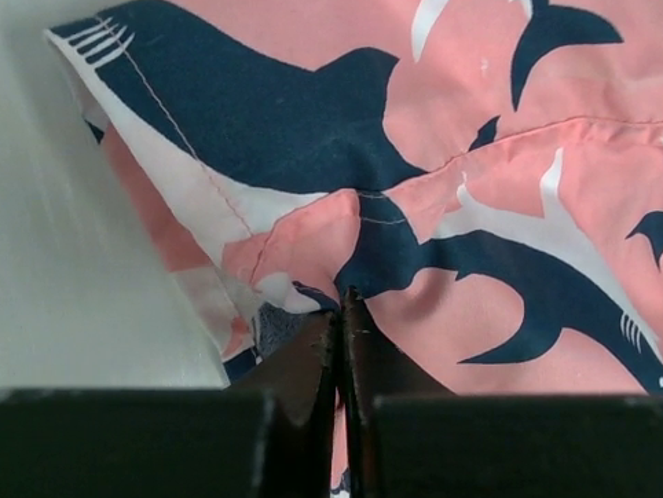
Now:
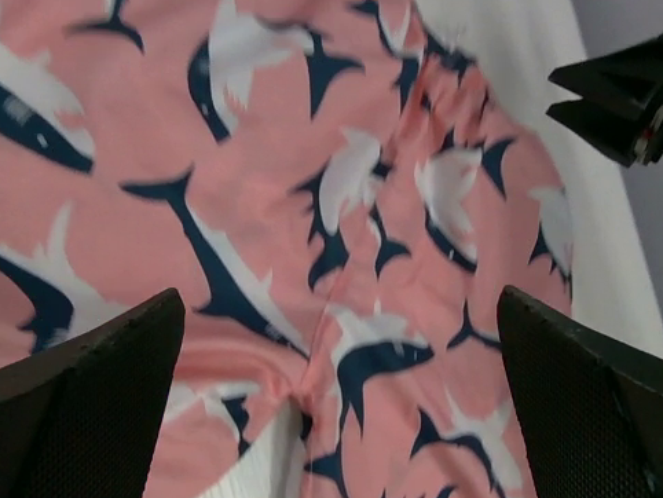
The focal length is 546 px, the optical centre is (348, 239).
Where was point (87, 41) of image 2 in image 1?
out of view
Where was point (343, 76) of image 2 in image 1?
out of view
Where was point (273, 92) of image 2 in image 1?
out of view
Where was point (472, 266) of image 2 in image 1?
out of view
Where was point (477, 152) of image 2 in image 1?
out of view
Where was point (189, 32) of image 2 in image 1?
out of view
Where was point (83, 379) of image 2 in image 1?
on the gripper
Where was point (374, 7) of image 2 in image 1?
out of view
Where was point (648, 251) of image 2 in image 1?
out of view
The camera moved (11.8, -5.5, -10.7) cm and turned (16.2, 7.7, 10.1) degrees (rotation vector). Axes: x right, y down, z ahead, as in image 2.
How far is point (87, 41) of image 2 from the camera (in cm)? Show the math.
In image 1: out of view, so can't triangulate
Estimated depth ≈ 31.3 cm
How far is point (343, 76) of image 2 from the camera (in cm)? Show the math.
In image 1: out of view, so can't triangulate
Estimated depth ≈ 40.2 cm
